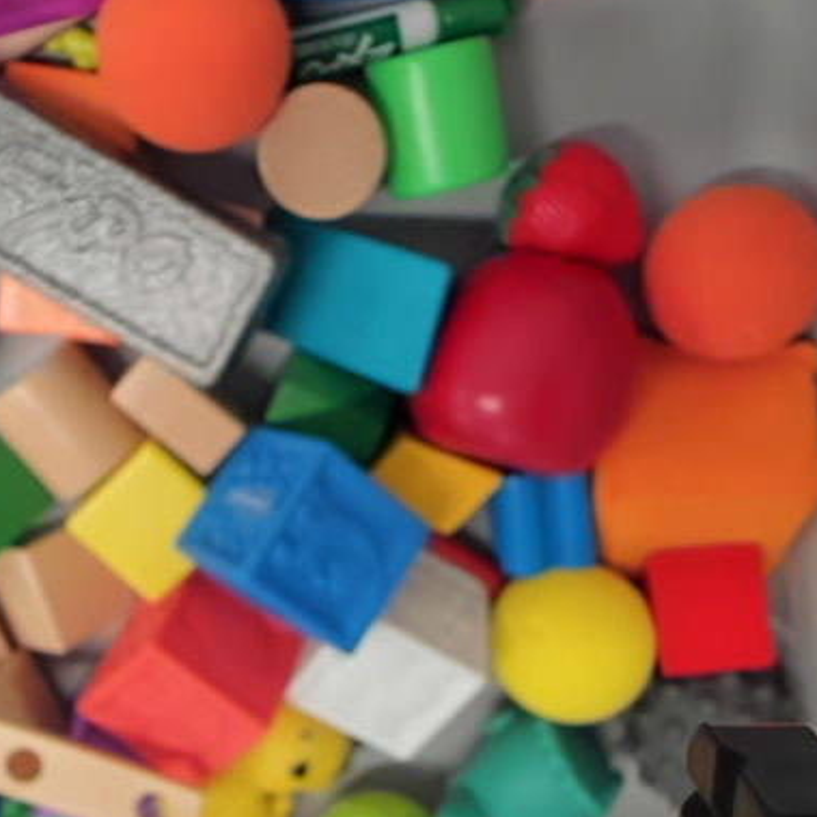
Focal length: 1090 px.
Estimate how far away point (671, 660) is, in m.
0.41
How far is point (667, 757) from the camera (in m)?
0.42
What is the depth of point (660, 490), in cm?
39.3
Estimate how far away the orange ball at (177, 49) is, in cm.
32.5
